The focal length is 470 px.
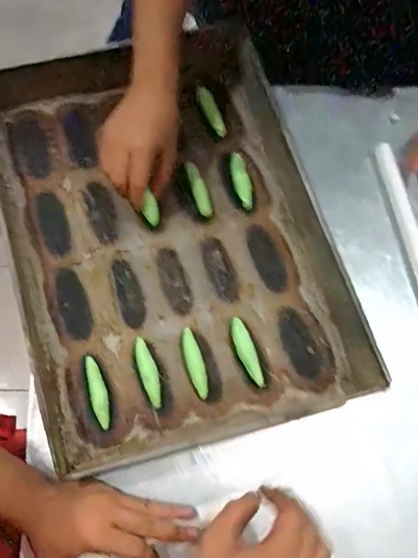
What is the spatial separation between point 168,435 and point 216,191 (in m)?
0.312

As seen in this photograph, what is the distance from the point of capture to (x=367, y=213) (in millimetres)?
655

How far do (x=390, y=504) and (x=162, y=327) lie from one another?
1.048 ft

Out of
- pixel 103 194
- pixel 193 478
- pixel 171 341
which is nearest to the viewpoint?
pixel 193 478

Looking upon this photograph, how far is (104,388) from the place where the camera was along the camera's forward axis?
20.57 inches

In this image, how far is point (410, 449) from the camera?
544mm

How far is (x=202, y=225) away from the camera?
2.027 feet

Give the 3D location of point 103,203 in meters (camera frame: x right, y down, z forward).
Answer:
(-0.137, -0.093, 0.605)

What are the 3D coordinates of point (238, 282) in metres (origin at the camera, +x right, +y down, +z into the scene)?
(0.034, 0.007, 0.598)

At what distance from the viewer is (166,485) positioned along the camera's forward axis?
49.0 cm

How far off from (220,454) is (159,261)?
0.795 feet

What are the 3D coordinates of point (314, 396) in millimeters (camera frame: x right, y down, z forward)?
(119, 137, 544)

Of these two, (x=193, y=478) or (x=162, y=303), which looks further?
(x=162, y=303)

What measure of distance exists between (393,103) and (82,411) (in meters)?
0.569

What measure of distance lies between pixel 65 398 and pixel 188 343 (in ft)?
0.516

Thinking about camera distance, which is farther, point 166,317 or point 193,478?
point 166,317

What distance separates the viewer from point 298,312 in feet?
1.937

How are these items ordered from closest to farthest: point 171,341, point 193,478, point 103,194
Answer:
point 193,478 → point 171,341 → point 103,194

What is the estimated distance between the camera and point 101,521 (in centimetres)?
42.5

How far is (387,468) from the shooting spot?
53.3 centimetres

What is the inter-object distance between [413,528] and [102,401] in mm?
366

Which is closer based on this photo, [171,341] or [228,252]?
[171,341]

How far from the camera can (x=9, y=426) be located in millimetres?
652
